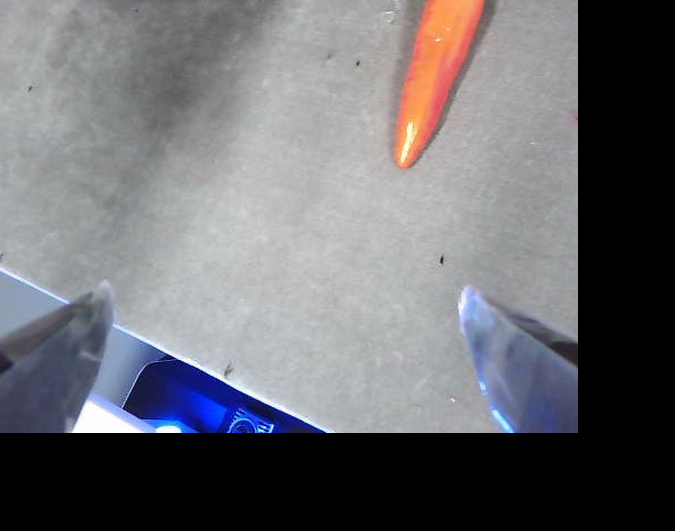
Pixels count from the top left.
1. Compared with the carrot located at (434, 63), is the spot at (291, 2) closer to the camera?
no
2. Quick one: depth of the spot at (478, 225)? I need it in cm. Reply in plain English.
In this image, the depth of the spot at (478, 225) is roughly 33.4 cm.
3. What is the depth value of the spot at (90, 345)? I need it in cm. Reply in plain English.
The camera sees the spot at (90, 345) at a depth of 11.6 cm.
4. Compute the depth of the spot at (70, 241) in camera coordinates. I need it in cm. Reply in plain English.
From the viewpoint of this photo, the spot at (70, 241) is 40.6 cm away.
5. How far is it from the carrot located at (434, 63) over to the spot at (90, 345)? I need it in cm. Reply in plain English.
The 3D distance between the carrot located at (434, 63) and the spot at (90, 345) comes to 29.9 cm.
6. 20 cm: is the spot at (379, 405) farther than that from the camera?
yes
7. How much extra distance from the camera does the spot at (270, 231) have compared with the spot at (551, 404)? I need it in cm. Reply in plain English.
The offset in depth of the spot at (270, 231) relative to the spot at (551, 404) is 27.0 cm.
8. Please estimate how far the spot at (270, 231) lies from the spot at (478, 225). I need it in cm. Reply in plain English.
The spot at (270, 231) and the spot at (478, 225) are 14.2 cm apart.
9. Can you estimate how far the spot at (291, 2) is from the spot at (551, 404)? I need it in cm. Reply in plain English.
Taking depth into account, the spot at (551, 404) and the spot at (291, 2) are 38.9 cm apart.
